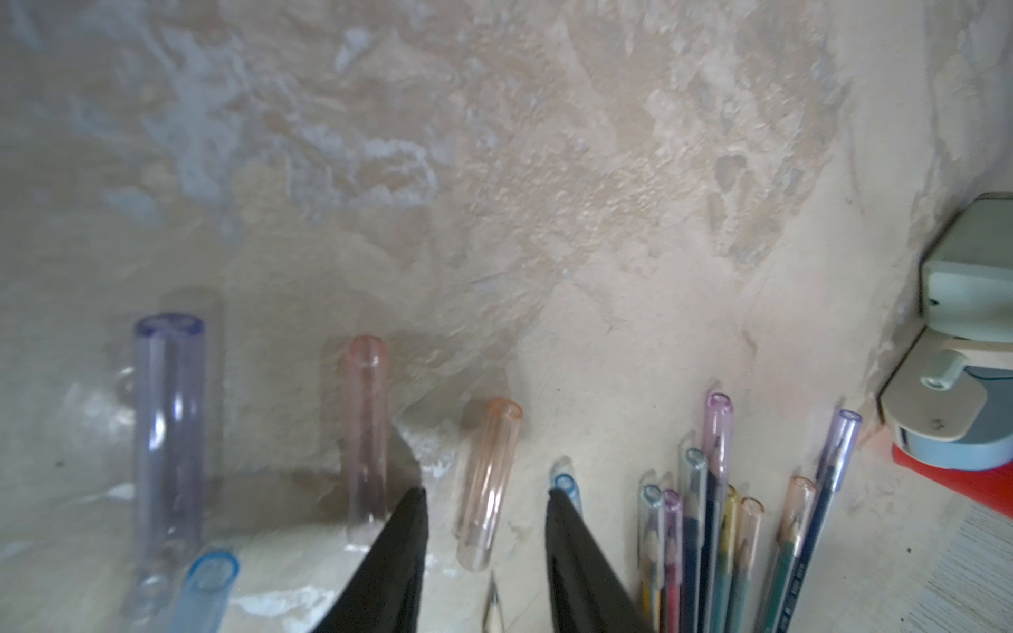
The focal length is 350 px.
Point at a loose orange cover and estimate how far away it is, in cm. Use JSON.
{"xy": [494, 466], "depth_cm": 10.6}
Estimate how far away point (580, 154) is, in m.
0.096
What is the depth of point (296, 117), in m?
0.068
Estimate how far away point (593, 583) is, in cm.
7.0
